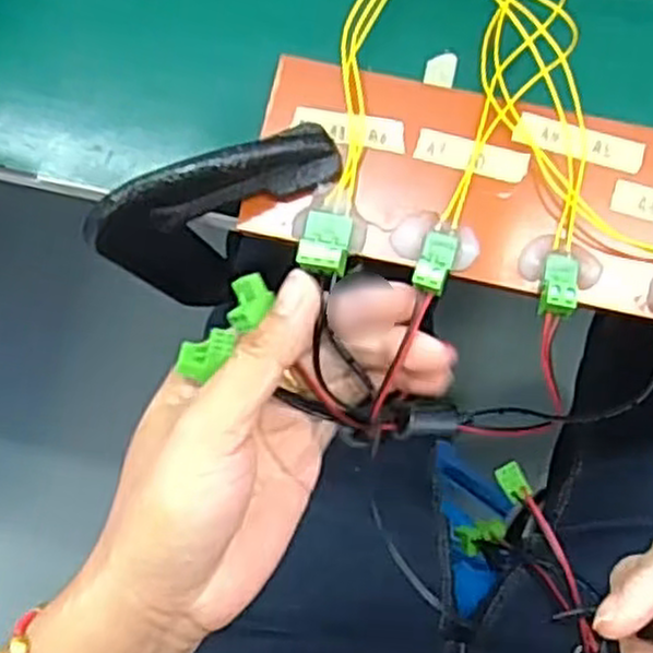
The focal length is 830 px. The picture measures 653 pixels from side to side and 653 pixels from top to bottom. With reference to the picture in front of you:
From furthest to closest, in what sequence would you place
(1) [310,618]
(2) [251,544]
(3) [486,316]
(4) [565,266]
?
(3) [486,316] > (1) [310,618] > (2) [251,544] > (4) [565,266]

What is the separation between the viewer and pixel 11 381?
3.731 feet

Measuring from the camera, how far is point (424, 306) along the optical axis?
0.304 metres

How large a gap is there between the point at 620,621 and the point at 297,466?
14.4 centimetres

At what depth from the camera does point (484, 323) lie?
1014 millimetres

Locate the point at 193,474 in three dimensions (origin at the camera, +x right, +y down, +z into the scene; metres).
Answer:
(-0.043, 0.049, 0.284)

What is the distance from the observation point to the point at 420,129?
1.042ft

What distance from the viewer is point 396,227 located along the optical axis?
31.4 cm

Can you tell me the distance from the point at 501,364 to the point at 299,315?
2.401ft

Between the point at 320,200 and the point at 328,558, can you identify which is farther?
the point at 328,558

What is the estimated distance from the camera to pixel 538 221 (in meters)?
0.306

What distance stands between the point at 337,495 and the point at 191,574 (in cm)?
19.7

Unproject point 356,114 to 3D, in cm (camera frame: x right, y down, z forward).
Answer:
(1.2, -8.0, 31.3)

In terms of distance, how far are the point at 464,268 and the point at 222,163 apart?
9.5cm

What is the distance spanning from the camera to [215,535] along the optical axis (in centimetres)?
29.1

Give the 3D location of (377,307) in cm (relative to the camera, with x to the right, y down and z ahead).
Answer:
(1.9, -0.7, 31.0)

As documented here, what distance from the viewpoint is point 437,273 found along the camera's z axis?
29.3 centimetres

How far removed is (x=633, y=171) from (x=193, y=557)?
212 millimetres

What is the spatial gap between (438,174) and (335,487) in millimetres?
232

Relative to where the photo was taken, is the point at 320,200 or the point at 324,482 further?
the point at 324,482

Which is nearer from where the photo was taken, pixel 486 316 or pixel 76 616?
pixel 76 616

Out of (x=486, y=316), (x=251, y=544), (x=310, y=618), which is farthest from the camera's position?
(x=486, y=316)

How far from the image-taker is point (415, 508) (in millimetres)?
506
